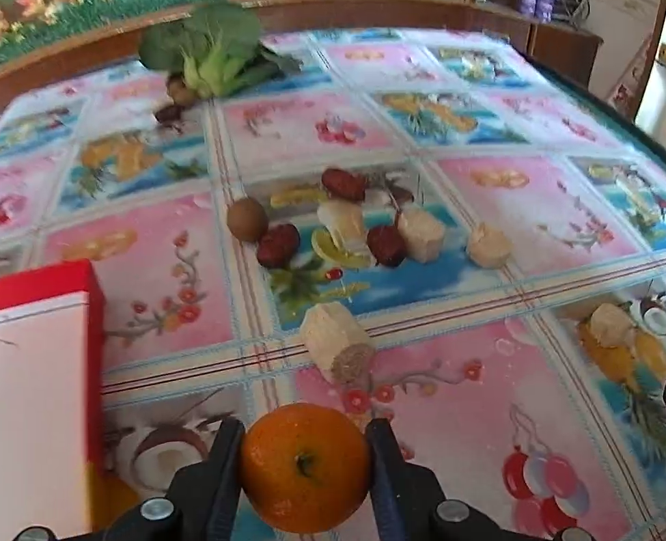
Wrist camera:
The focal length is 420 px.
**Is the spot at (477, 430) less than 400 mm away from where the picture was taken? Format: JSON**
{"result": true}

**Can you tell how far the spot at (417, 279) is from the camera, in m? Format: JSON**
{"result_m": 0.215}

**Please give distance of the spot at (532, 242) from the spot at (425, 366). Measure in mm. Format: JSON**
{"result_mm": 123}

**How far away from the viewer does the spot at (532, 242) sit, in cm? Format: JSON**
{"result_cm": 24.3}

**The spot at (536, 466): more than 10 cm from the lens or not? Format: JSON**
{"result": true}

